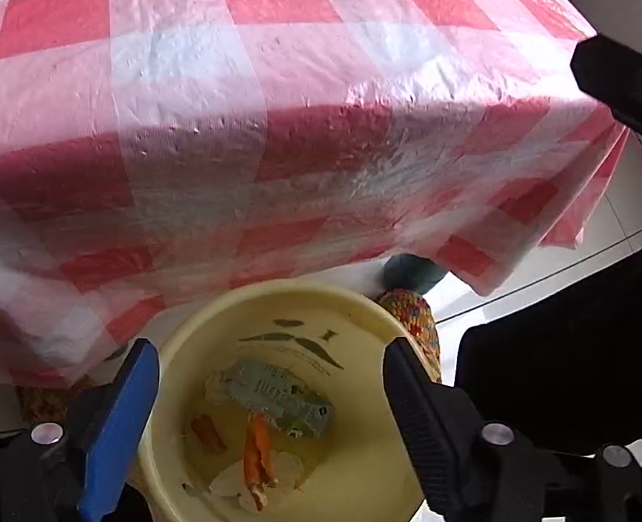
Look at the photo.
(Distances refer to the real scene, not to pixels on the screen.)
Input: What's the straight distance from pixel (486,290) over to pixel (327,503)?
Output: ~28.1 centimeters
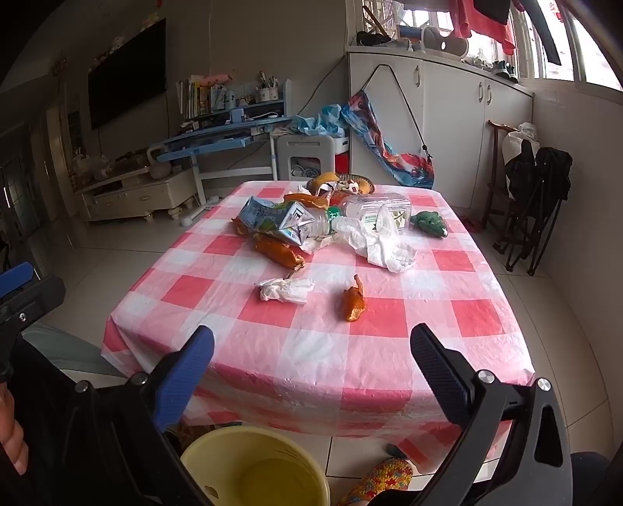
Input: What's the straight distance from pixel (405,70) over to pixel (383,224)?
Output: ~116.9 centimeters
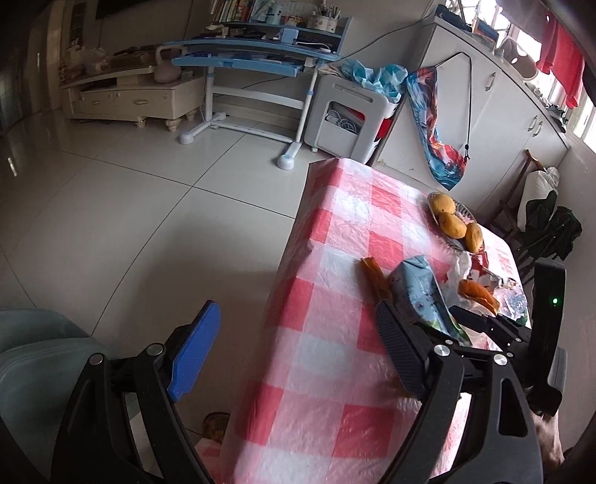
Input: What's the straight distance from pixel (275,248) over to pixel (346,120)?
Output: ~74.6 centimeters
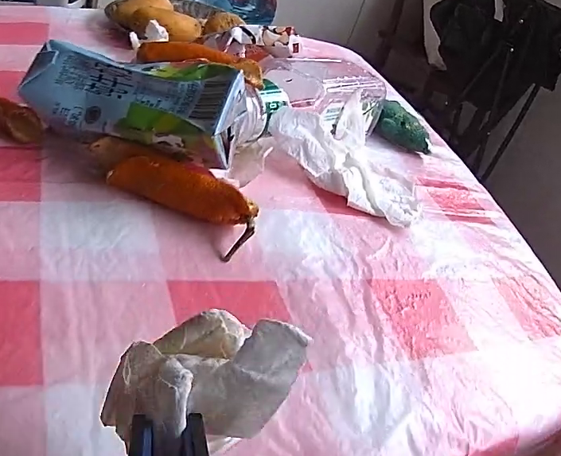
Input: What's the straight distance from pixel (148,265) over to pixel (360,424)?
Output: ~12.0 centimeters
